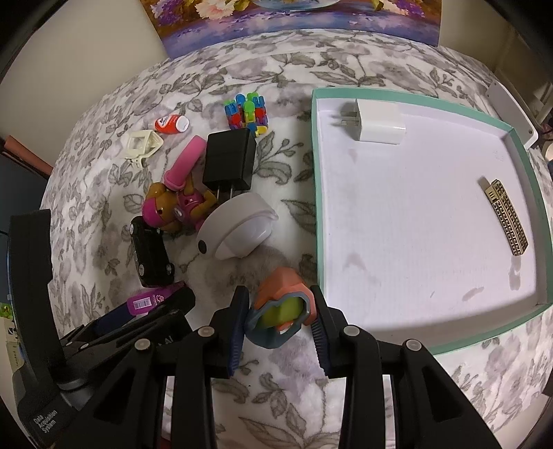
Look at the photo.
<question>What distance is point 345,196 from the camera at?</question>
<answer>approximately 0.163 metres</answer>
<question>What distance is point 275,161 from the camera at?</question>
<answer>approximately 0.186 metres</answer>
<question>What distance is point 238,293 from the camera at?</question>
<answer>approximately 0.109 metres</answer>
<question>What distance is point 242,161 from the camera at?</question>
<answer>approximately 0.164 metres</answer>
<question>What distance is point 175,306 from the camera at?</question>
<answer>approximately 0.132 metres</answer>
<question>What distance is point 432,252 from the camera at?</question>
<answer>approximately 0.137 metres</answer>
